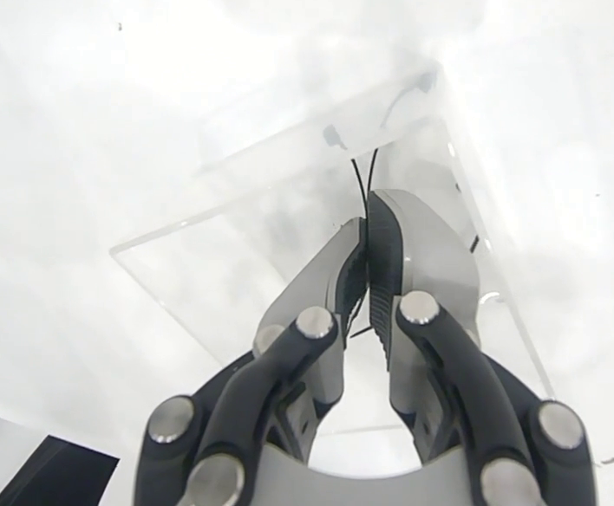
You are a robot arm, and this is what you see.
(1) Estimate how far from the lens pixel [272, 42] is. Report lengths in metres.
Solution: 0.104m
(2) How far from the camera would you say pixel [506, 453] is, in metres?
Solution: 0.062m
(3) In terms of distance to the camera, which is greater: pixel [492, 13] or pixel [65, 135]?
Solution: Pixel [65, 135]
(4) Can you tell if pixel [477, 33] is more than 0.21m away from the camera? Yes or no?
Solution: No
(5) In terms of distance to the camera, which is greater: pixel [324, 98] or pixel [610, 469]?
Solution: Pixel [610, 469]
(6) What's the straight distance from pixel [324, 98] over to pixel [492, 13], in metres?
Solution: 0.050m
